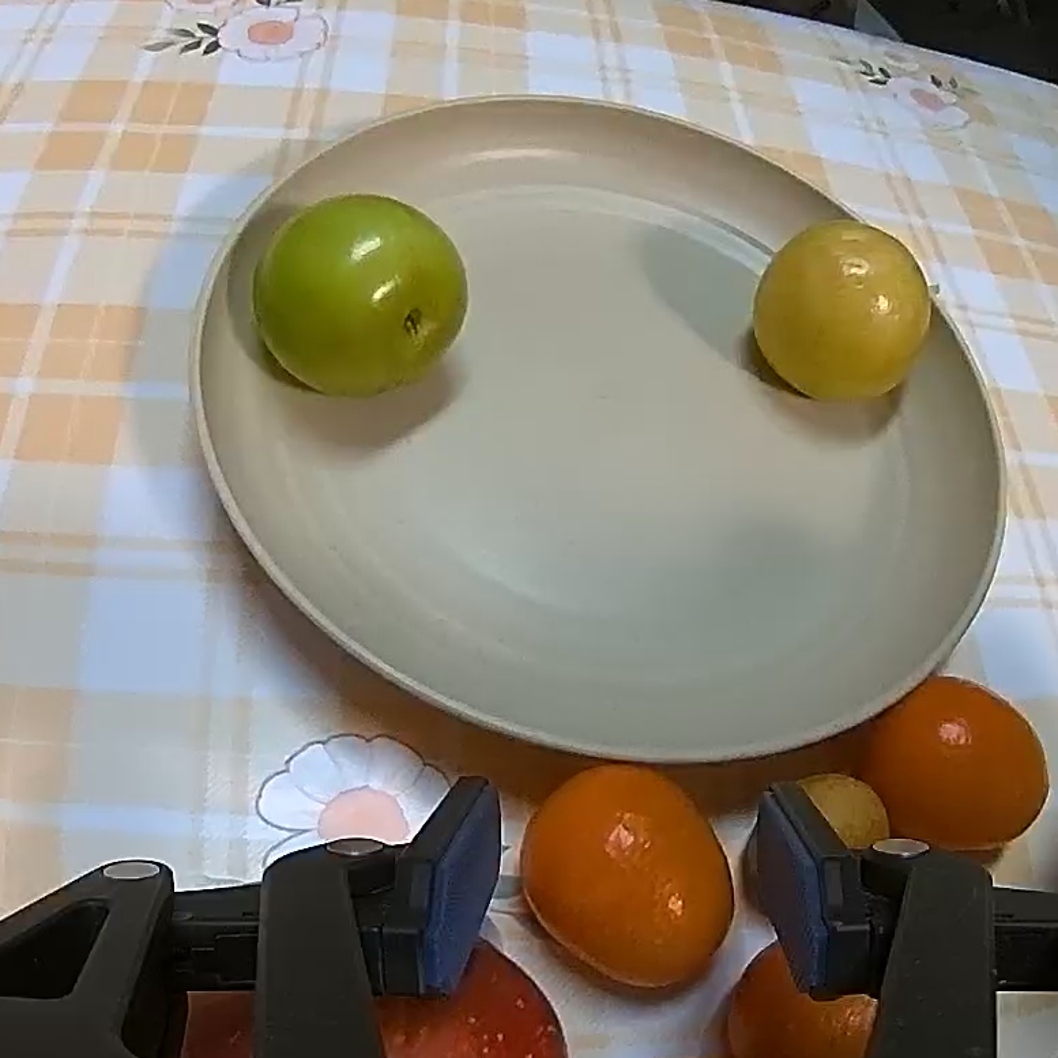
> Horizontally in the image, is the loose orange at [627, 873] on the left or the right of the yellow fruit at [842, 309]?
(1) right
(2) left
2
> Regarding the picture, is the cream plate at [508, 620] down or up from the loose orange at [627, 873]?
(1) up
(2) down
1
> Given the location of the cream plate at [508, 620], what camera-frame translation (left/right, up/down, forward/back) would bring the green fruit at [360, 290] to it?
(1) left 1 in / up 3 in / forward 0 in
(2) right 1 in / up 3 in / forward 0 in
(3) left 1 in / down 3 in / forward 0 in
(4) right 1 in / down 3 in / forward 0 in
4
